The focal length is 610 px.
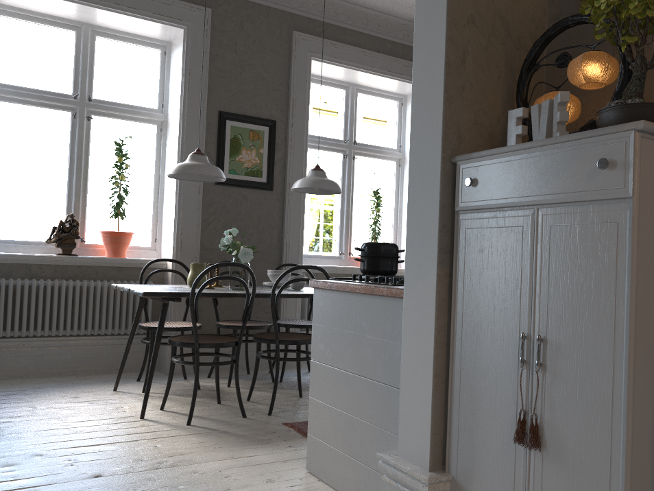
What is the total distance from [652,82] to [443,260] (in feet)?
2.71

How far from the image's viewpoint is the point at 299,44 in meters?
5.43

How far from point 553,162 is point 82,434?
272 centimetres

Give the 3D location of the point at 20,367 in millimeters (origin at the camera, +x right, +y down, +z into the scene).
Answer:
(-2244, 893, 4555)

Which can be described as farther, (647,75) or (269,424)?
(269,424)

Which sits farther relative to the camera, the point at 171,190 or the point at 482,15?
the point at 171,190

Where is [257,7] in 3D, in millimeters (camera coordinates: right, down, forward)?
(-597, -2045, 5265)

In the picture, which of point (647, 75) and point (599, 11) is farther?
point (647, 75)

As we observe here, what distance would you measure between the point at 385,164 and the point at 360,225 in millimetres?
1197

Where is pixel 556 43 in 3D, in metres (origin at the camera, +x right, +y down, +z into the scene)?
(0.81, -0.71, 2.12)

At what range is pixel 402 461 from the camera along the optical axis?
6.54 feet

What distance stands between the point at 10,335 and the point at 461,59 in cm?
391

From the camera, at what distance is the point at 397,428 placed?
214 centimetres

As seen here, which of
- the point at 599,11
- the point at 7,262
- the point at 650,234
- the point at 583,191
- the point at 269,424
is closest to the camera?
the point at 650,234

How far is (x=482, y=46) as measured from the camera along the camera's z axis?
6.60ft

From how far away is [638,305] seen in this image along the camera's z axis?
1.38 metres

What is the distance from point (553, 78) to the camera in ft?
6.96

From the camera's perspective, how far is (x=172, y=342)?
3.56 metres

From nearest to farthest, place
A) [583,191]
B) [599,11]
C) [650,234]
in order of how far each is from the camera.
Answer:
[650,234] → [583,191] → [599,11]

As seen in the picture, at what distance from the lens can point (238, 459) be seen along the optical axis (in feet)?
9.32

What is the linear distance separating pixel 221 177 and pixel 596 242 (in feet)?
9.44

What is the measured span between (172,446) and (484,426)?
1.81m

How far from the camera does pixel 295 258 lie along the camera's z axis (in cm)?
540
